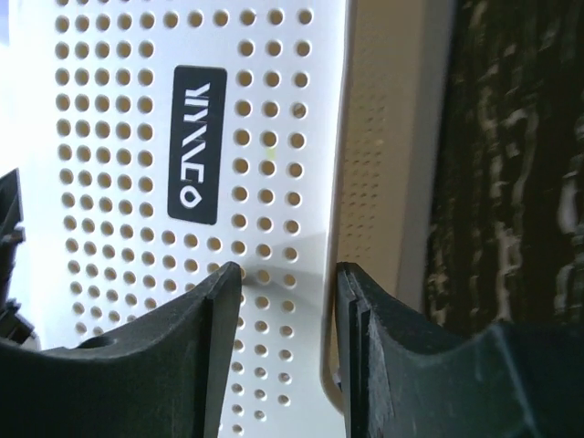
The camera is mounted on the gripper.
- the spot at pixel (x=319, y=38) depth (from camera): 12.5 cm
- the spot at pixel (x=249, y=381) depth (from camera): 15.2 cm
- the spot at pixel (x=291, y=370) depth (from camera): 14.6 cm
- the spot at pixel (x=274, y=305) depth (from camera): 14.4 cm
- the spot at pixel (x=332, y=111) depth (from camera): 12.8 cm
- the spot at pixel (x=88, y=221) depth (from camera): 15.8 cm
